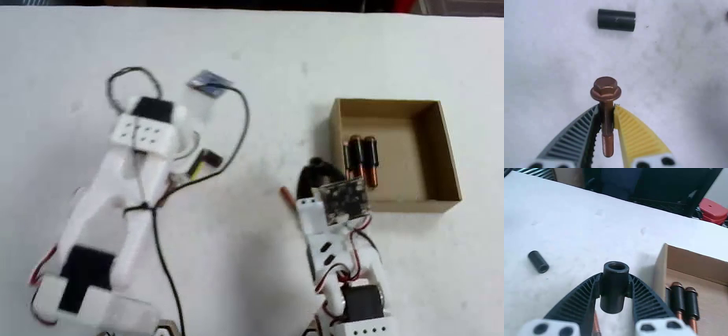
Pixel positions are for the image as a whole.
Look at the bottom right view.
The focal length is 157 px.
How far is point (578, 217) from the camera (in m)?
0.35
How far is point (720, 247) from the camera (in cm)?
36.9
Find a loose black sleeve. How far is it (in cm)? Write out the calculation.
Pixel: (538, 261)
Endpoints: (530, 251), (545, 271)
Size in pixels = sqrt((545 - 530)^2 + (271 - 251)^2) = 25 px
Physical size: about 4.1 cm
Depth = focal length * physical size / size in pixels = 157 * 4.1 / 25 = 25.7 cm
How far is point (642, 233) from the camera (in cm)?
35.4
